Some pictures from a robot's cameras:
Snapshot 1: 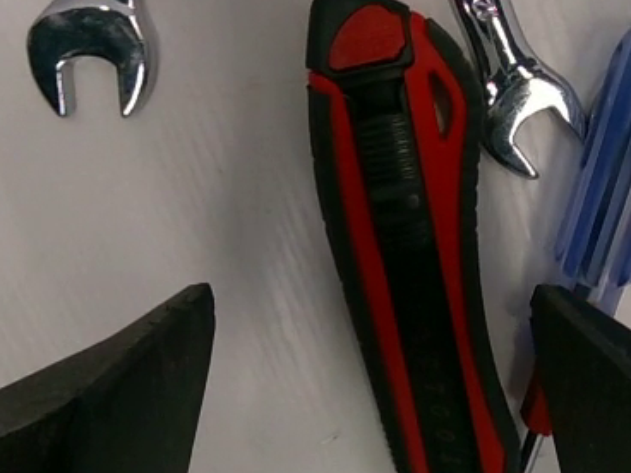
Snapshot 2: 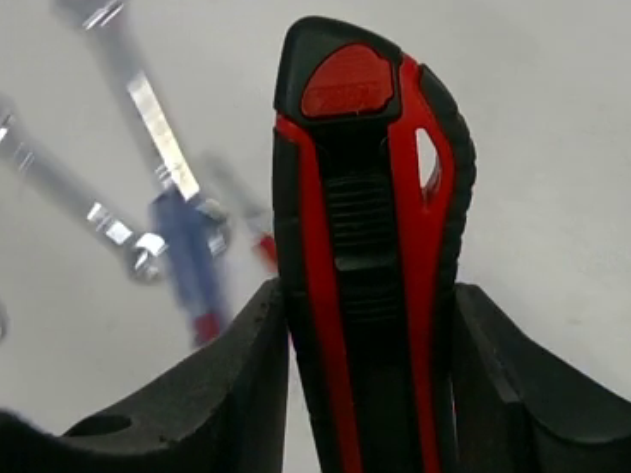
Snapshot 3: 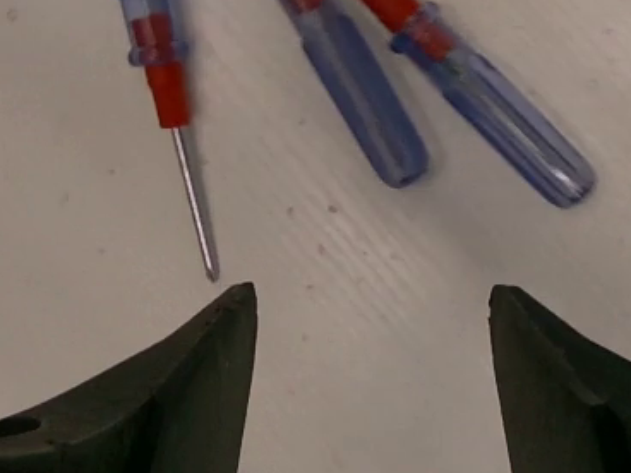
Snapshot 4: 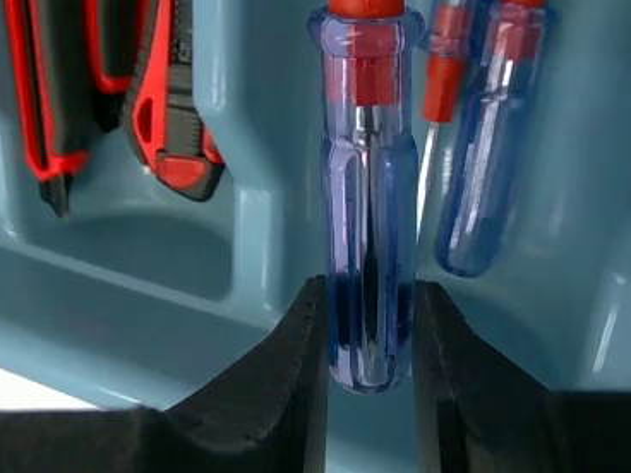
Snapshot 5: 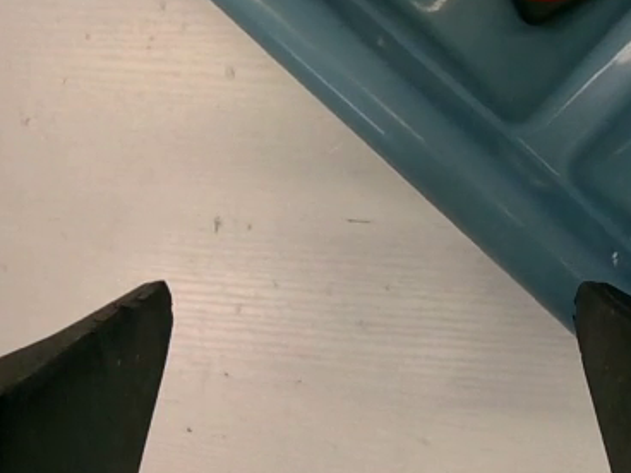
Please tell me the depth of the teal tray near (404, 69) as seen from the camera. 18.4 cm
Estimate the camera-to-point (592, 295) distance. 13.4 cm
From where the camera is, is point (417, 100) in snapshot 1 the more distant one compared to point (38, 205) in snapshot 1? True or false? false
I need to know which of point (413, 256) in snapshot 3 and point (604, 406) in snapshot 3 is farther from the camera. point (413, 256) in snapshot 3
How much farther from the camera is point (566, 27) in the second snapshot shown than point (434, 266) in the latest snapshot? 5.7 cm
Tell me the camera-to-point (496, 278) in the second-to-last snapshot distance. 23.6 cm
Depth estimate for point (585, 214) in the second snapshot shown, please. 32.8 cm
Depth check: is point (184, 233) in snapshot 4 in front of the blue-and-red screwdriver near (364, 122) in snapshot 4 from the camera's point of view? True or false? false
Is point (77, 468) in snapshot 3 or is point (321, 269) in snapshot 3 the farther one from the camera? point (321, 269) in snapshot 3
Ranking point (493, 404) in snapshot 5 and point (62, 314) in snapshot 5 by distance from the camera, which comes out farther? point (62, 314) in snapshot 5
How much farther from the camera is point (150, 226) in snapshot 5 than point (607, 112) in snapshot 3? 9.0 cm
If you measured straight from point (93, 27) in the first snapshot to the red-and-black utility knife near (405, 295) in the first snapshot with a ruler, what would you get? 9.2 cm
